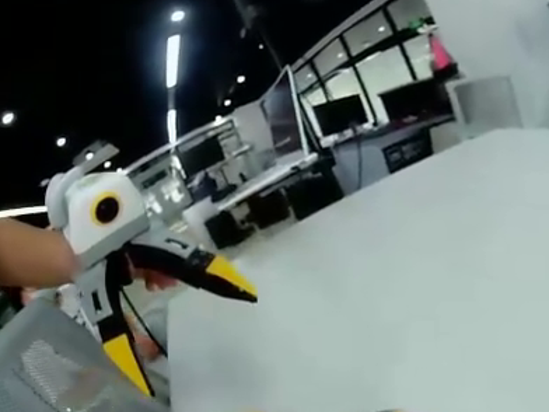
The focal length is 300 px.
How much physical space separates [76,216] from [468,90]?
1.794 meters

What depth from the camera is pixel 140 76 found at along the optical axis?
2.806m

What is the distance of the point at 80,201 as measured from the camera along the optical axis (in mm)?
201

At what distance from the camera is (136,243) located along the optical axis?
24.9cm

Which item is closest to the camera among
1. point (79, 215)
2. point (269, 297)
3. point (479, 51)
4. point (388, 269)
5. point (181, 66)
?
point (79, 215)

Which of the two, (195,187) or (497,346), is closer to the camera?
(497,346)

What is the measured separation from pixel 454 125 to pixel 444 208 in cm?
166.6

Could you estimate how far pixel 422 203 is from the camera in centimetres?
45.1

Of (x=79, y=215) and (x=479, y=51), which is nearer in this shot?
(x=79, y=215)

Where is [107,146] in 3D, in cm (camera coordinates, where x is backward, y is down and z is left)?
(-360.1, -92.9, 232.6)

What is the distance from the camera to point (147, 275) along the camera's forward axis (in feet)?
0.914

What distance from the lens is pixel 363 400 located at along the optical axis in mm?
161

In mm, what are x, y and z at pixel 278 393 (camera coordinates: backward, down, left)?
(-203, 148, 2)

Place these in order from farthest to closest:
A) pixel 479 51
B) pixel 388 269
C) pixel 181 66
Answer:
1. pixel 181 66
2. pixel 479 51
3. pixel 388 269

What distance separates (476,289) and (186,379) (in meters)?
0.309

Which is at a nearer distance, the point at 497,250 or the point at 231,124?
the point at 497,250

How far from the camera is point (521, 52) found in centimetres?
128.8

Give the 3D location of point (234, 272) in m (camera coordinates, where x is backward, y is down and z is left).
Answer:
(-0.231, 0.052, 0.032)

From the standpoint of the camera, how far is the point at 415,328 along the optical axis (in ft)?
0.666

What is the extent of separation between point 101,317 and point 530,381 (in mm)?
298

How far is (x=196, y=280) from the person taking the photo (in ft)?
0.774

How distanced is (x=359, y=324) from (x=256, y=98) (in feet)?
15.163

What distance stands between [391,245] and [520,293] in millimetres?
191
